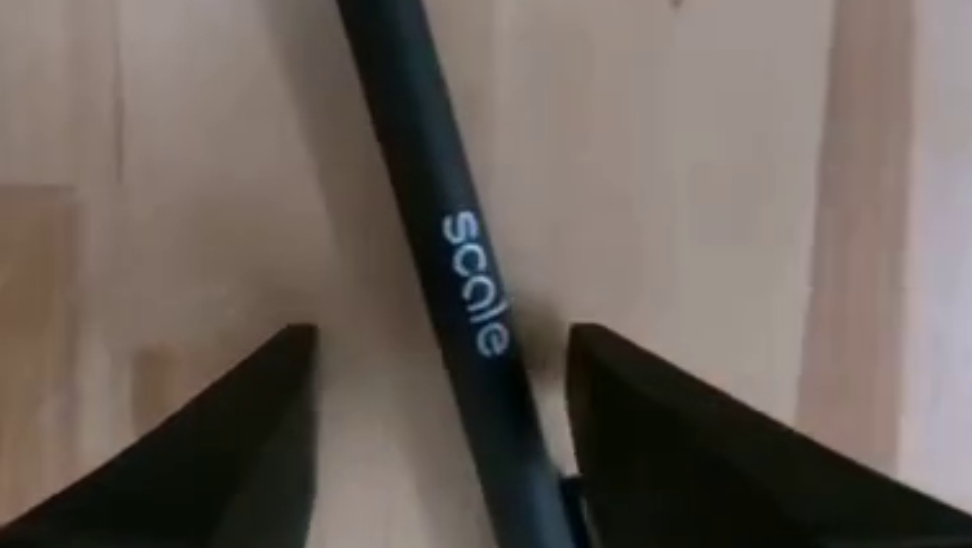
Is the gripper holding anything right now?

It doesn't appear to be holding anything, as its jaws are open with a slim black object lying between them.

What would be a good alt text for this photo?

A close-up of a slim, dark, pen-like object on a wooden surface, seen from above with two dark gripper fingers at the bottom.

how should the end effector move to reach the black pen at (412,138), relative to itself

0.6 cm to the left, 3.0 cm up, 0.2 cm back

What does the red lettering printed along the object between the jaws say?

The lettering is white rather than red, and it reads "scale".

